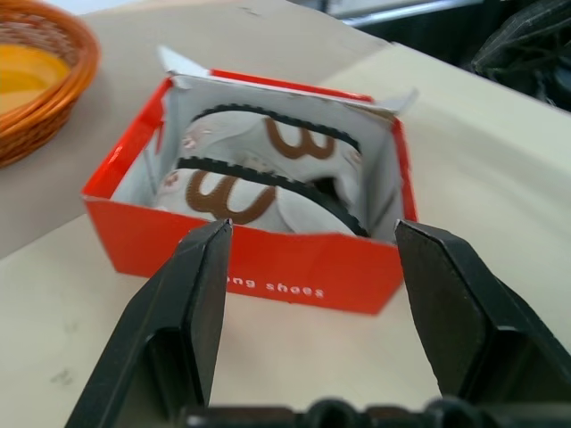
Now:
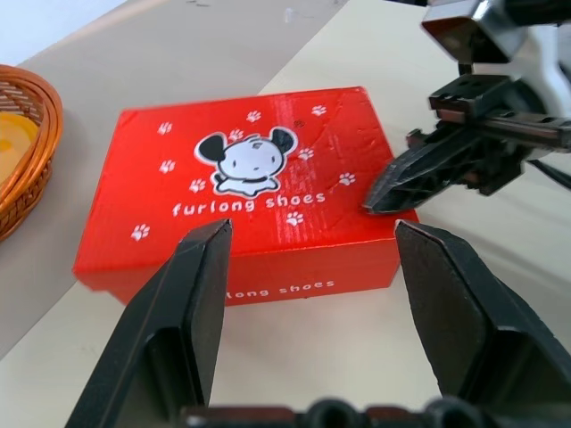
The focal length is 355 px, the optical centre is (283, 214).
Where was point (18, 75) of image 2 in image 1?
[68, 18]
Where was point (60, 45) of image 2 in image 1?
[110, 12]
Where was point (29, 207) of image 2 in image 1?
[39, 142]
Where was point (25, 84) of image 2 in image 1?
[72, 27]
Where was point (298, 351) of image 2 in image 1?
[274, 346]
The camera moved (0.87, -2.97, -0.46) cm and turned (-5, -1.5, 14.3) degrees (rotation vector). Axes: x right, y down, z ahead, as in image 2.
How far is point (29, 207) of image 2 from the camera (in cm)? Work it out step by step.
Match in image 1: (39, 142)
Lens distortion: small
With the camera's turn undone = (39, 142) rotated by (5, 1.5, -14.3) degrees = (35, 173)
Disparity in y = 173 − 207 = -34 px
Pixels from centre = 173 − 214 = -41 px
Depth = (focal length × move down − pixels from centre × move ahead) ÷ disparity = (355 × (-2.97) − (-41) × (-0.46)) ÷ (-34) = (-1054.35 − 18.86) ÷ (-34) = -1073.21 ÷ (-34) = 31.6 cm
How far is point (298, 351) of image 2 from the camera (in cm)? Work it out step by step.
Match in image 1: (274, 346)
Lens distortion: small
With the camera's turn undone = (274, 346) rotated by (5, 1.5, -14.3) degrees = (312, 309)
Disparity in y = 309 − 351 = -42 px
Pixels from centre = 309 − 214 = 95 px
Depth = (focal length × move down − pixels from centre × move ahead) ÷ disparity = (355 × (-2.97) − 95 × (-0.46)) ÷ (-42) = (-1054.35 − (-43.7)) ÷ (-42) = -1010.65 ÷ (-42) = 24.1 cm
